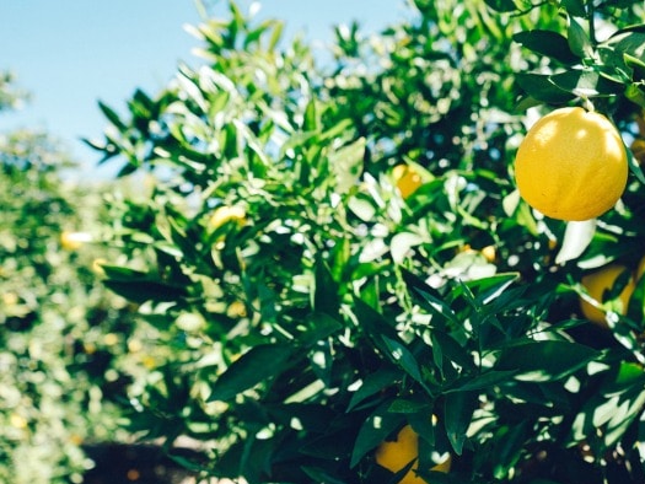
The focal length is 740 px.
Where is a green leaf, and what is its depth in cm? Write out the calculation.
Location: (251, 370)
Opposite edges: (208, 398), (289, 348)
Size in pixels = √((289 - 208)² + (398 - 348)²) = 95 px
Physical size ≈ 7.7 cm
Depth = focal length · physical size / size in pixels = 740 · 7.7 / 95 = 60.0 cm
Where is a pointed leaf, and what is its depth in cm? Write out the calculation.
Location: (544, 359)
Opposite edges: (496, 363), (600, 355)
Size in pixels = √((600 - 496)² + (363 - 355)²) = 104 px
Physical size ≈ 7.6 cm
Depth = focal length · physical size / size in pixels = 740 · 7.6 / 104 = 54.1 cm
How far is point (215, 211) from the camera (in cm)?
82.2
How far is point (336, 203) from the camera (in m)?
0.709
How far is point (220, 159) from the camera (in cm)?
75.2
